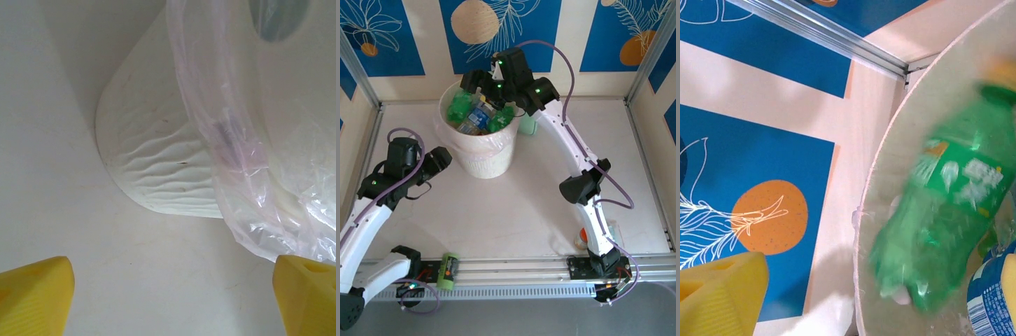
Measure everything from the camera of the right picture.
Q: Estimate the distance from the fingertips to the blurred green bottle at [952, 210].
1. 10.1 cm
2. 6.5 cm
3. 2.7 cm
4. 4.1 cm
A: 1
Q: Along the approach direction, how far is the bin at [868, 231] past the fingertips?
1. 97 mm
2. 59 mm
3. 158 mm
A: 1
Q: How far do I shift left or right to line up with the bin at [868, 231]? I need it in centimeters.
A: Left: 1.2 cm
